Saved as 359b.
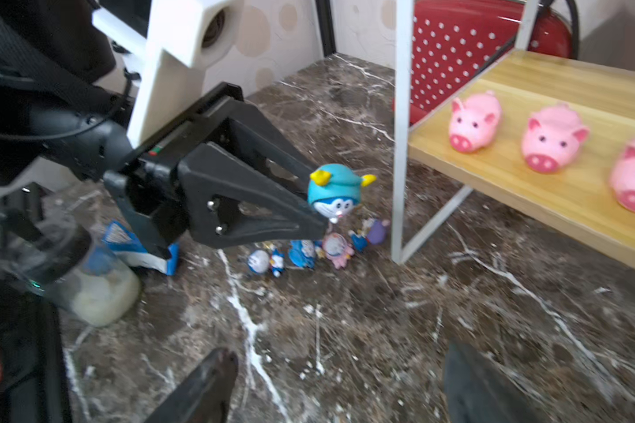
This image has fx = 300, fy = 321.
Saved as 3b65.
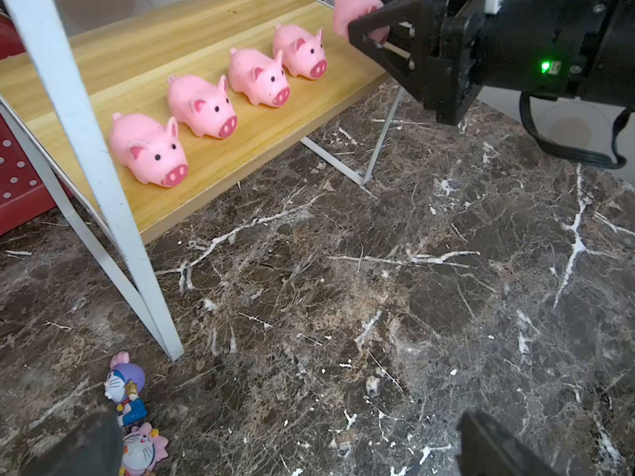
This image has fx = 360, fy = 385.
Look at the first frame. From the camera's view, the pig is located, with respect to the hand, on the right.
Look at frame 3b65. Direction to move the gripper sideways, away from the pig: right.
